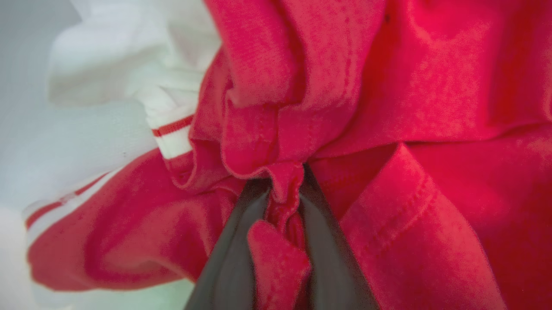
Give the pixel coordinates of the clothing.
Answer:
(410,86)

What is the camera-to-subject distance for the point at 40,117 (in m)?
0.081

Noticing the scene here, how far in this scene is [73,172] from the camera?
0.291 feet
